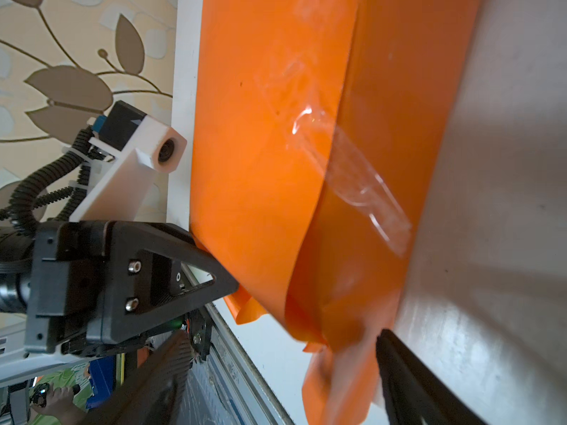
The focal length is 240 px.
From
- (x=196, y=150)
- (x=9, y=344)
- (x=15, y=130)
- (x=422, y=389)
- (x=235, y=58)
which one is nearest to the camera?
(x=422, y=389)

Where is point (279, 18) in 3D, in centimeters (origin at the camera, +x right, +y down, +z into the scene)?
(-0.1, -6.3, 8.0)

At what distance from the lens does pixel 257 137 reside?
9.3 centimetres

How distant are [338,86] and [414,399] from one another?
85 millimetres

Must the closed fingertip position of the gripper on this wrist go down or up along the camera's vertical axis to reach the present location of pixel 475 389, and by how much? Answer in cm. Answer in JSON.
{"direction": "down", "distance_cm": 2.4}

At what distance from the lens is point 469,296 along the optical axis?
0.107 metres

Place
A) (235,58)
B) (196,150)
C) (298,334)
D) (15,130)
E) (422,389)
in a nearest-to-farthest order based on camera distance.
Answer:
(422,389)
(298,334)
(235,58)
(196,150)
(15,130)

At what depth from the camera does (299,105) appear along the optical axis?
7.3cm

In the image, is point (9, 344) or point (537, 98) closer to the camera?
point (537, 98)

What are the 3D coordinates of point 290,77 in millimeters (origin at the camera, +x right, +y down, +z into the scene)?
(2, -41, 76)

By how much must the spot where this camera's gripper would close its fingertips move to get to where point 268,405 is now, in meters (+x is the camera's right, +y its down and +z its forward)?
(-0.013, 0.124, 0.135)

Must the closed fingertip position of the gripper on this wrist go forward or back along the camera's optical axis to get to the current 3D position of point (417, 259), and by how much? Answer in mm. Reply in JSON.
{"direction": "forward", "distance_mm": 28}

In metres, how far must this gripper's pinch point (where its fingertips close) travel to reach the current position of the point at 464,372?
0.086

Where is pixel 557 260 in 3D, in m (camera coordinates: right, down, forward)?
(0.098, 0.016, 0.086)

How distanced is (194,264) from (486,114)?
177 millimetres

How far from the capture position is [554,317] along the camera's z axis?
87 mm

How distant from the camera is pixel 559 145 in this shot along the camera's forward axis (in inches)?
3.32

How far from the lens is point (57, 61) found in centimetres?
47.5

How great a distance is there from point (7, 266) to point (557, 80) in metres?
0.300

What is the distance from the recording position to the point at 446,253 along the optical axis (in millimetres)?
113

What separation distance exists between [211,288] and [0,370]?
363 millimetres

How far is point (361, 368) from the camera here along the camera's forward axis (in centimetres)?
11.6

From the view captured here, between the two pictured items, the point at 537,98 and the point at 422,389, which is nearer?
the point at 422,389

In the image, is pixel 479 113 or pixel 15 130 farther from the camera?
pixel 15 130

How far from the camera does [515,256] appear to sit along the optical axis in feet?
0.310

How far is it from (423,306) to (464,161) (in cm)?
6.8

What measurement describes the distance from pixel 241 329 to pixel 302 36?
0.913 ft
